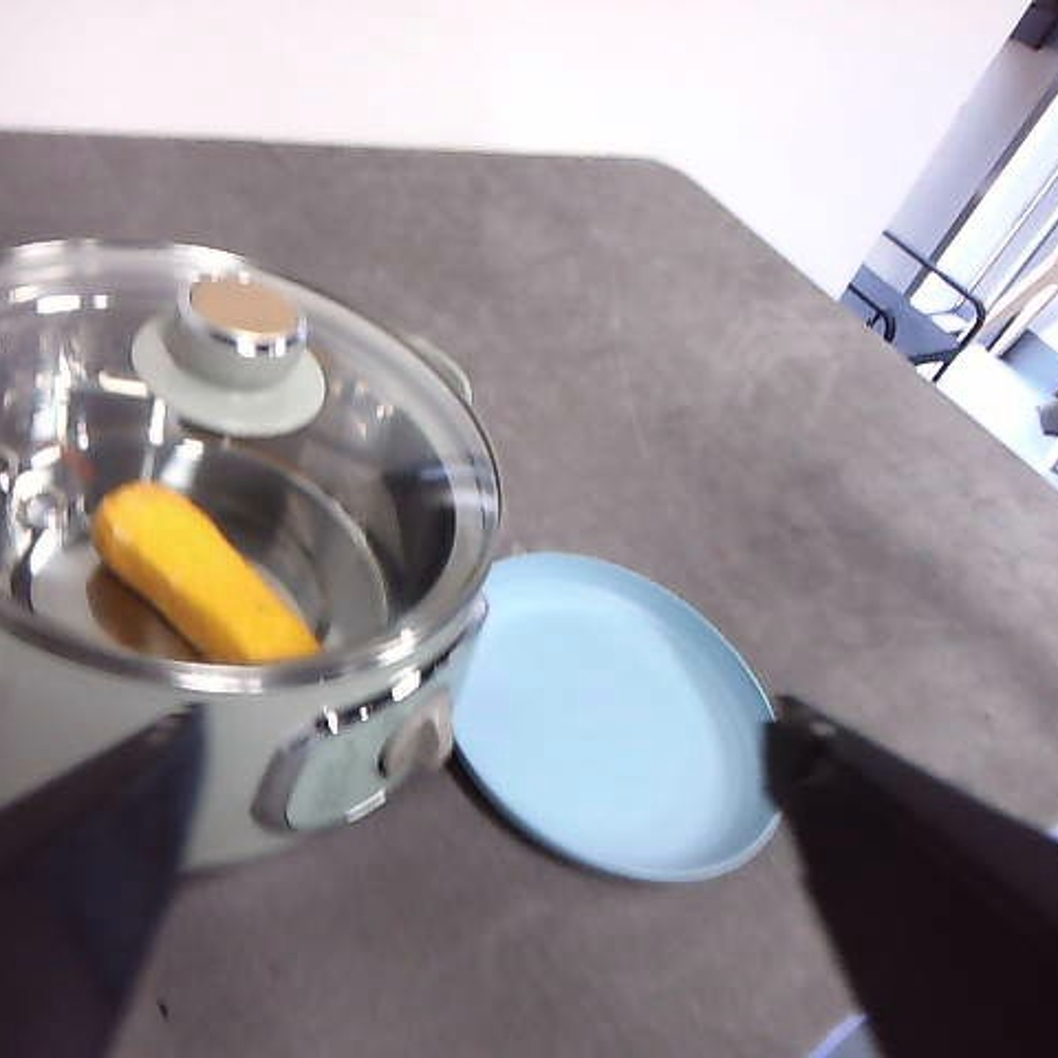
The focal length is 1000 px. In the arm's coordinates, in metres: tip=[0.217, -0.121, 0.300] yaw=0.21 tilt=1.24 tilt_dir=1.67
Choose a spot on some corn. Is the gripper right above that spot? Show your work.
Corn: at (199, 578)
Where the gripper would land: below the image
Error right in the image ≈ -0.058 m
Error up in the image ≈ 0.212 m
Image right, in the arm's axes = (cos(yaw), sin(yaw)) = (cos(0.21), sin(0.21)) = (0.978, 0.208)
Image up, in the arm's axes = (-sin(yaw), cos(yaw)) = (-0.208, 0.978)
Move = error right * image right + error up * image up = -0.058 * (0.978, 0.208) + 0.212 * (-0.208, 0.978) = (-0.101, 0.195) m
New position = tip + move = (0.217, -0.121) + (-0.101, 0.195) = (0.116, 0.074) m
Distance to move = sqrt((-0.101)^2 + 0.195^2) = 0.220 m
Lined up (within 0.02 m)? 0.220 >= 0.02, so no
